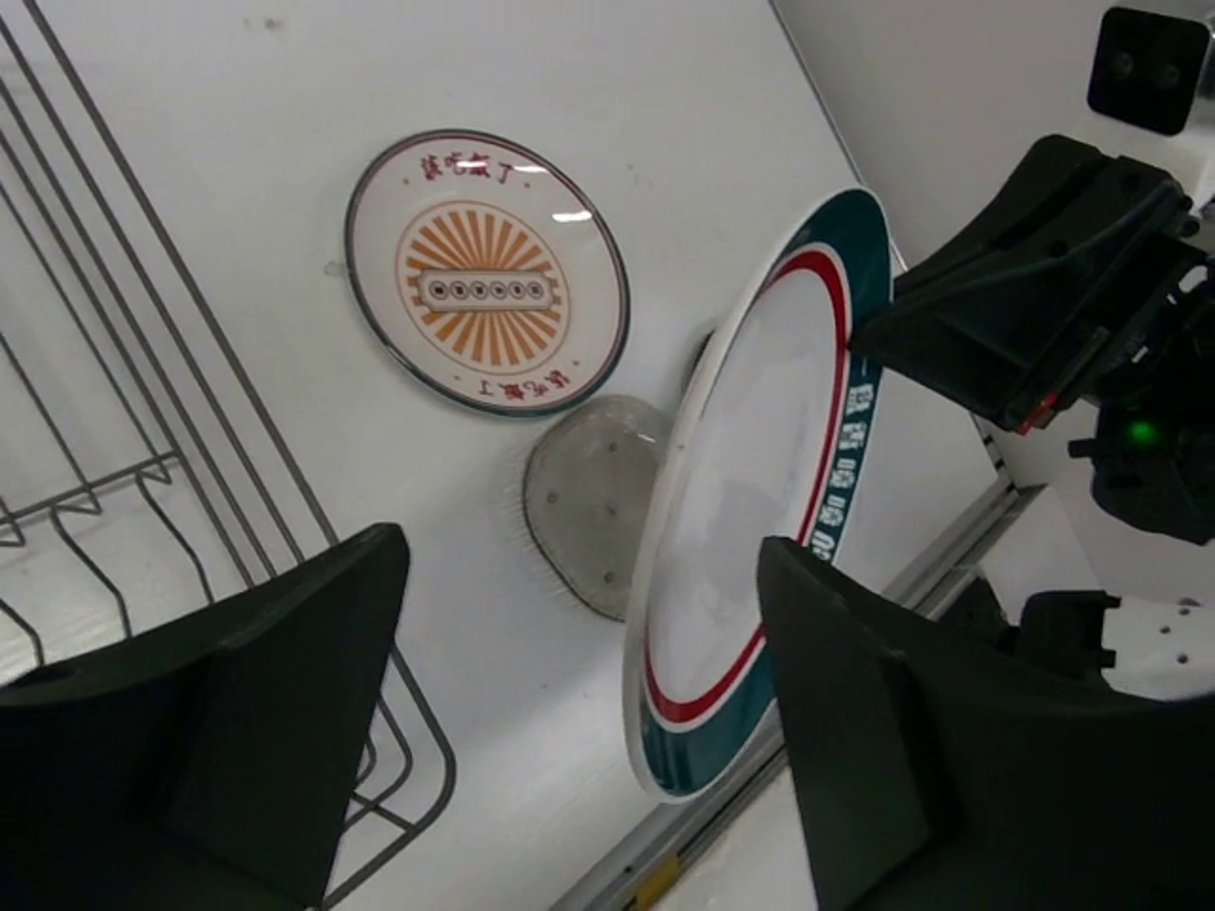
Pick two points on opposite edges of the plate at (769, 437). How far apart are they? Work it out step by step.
Physical size ≈ 16.9 cm
Edge pixels: (658, 797), (854, 188)
Size in pixels = sqrt((854 - 658)^2 + (797 - 188)^2) = 640 px
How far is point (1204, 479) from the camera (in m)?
0.342
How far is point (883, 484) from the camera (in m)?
0.675
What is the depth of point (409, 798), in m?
0.397
